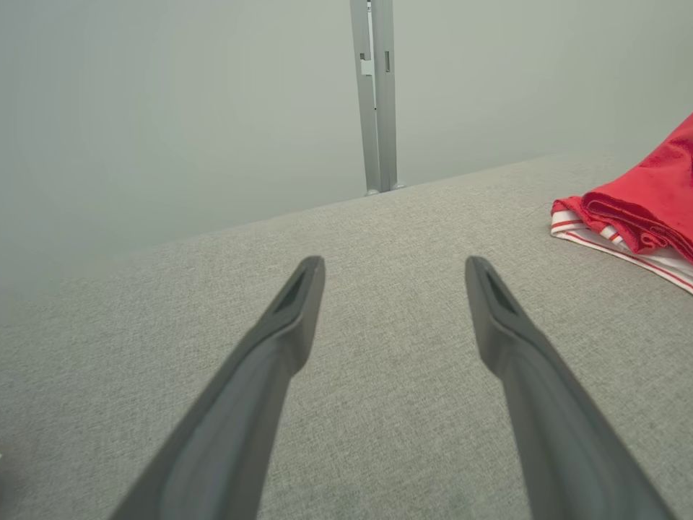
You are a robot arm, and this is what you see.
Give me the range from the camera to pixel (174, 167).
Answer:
61.9 cm
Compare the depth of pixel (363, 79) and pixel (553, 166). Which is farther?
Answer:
Pixel (363, 79)
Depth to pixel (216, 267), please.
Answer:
32.6 cm
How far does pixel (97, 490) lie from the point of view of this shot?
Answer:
17.7 cm
